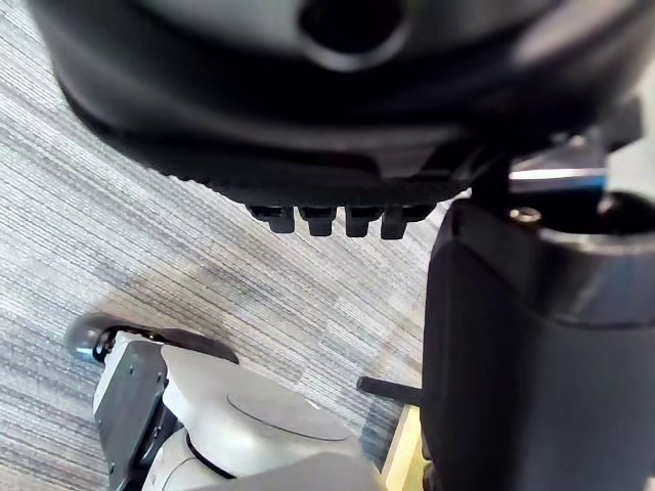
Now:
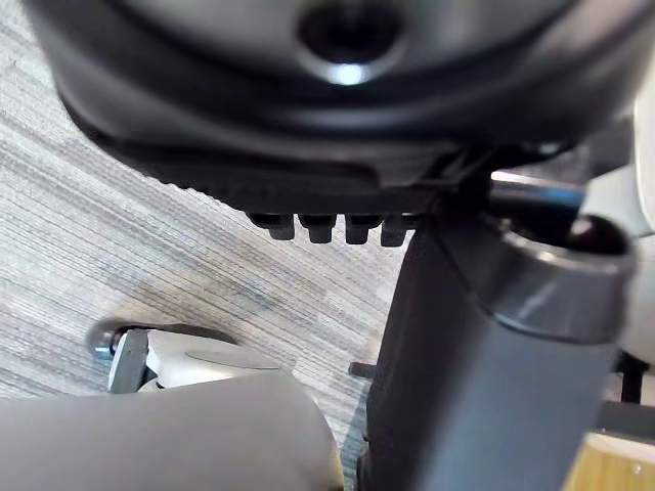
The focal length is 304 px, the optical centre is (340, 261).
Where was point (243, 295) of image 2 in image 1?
[248, 295]
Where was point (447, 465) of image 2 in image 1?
out of view
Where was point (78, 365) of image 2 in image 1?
[53, 368]
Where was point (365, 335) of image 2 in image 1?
[376, 346]
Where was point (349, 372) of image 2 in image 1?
[357, 388]
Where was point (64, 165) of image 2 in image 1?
[54, 134]
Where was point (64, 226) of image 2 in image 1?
[49, 204]
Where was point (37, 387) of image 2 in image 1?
[3, 391]
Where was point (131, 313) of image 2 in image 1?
[121, 310]
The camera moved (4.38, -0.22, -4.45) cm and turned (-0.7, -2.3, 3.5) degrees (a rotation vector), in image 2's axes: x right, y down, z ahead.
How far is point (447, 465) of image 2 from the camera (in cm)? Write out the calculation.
In image 1: out of view, so can't triangulate
Depth ≈ 4.5 cm
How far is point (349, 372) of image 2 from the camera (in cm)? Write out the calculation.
In image 1: (357, 388)
Lens distortion: small
Without the rotation = (357, 388) rotated by (0.7, 2.3, -3.5) degrees = (377, 382)
Disparity in x = 377 − 349 = 28 px
Pixels from centre = 377 − 340 = 37 px
Depth = (focal length × move right − pixels from centre × move ahead) ÷ disparity = (304 × 4.38 − 37 × (-4.45)) ÷ 28 = (1331.52 − (-164.65)) ÷ 28 = 1496.17 ÷ 28 = 53.4 cm
